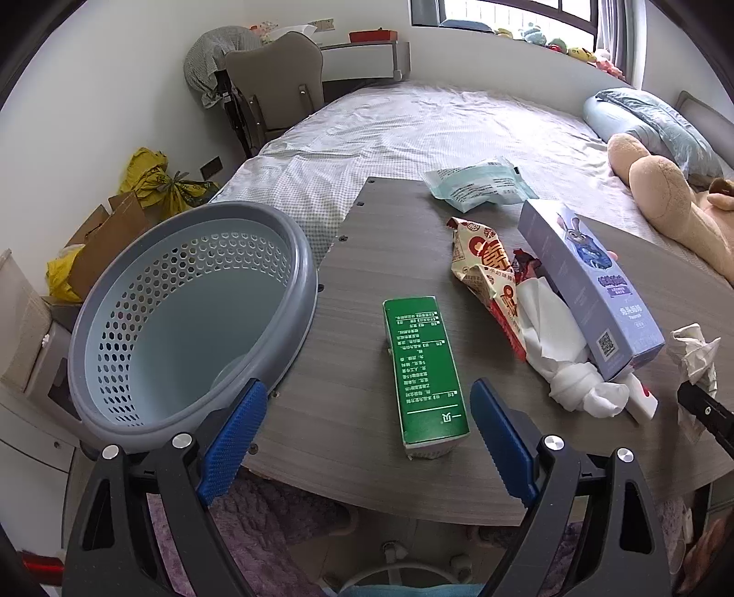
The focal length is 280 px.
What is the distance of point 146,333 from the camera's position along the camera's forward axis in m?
0.275

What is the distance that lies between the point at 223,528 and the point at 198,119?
1.699 metres

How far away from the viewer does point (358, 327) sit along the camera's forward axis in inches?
7.48

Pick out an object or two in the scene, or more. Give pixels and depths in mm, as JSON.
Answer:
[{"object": "table", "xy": [367, 256], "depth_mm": 228}]

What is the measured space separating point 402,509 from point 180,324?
35.4 centimetres

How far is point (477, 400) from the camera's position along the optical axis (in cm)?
10.6

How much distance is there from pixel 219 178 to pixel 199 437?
1779 millimetres

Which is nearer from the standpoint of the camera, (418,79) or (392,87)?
(392,87)

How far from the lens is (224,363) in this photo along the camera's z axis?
0.412m

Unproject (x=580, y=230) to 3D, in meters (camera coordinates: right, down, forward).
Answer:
(0.160, -0.063, 0.163)

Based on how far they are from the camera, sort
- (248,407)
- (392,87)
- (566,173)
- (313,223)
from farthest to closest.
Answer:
1. (392,87)
2. (566,173)
3. (313,223)
4. (248,407)

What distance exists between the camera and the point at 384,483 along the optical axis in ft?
0.430

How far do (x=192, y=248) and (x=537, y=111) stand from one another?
58.93 inches

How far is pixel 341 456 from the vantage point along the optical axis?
141 millimetres

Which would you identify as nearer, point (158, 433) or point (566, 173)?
point (158, 433)

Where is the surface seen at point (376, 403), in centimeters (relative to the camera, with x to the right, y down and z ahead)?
(0.5, 5.2, 15.9)

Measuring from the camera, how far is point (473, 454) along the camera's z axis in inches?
5.32

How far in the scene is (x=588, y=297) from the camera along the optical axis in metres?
0.137
